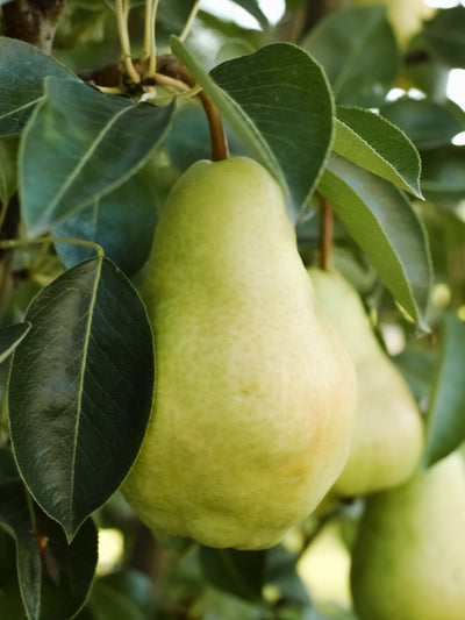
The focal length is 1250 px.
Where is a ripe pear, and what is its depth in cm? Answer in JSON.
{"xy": [238, 366], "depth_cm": 31.6}
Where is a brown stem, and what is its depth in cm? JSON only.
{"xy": [206, 101], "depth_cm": 35.3}
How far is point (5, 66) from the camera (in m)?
0.33
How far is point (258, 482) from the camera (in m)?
0.32
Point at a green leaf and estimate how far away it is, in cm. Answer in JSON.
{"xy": [80, 390], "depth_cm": 32.5}
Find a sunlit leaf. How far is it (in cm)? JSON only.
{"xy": [378, 147], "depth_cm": 33.0}
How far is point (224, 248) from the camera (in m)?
0.34
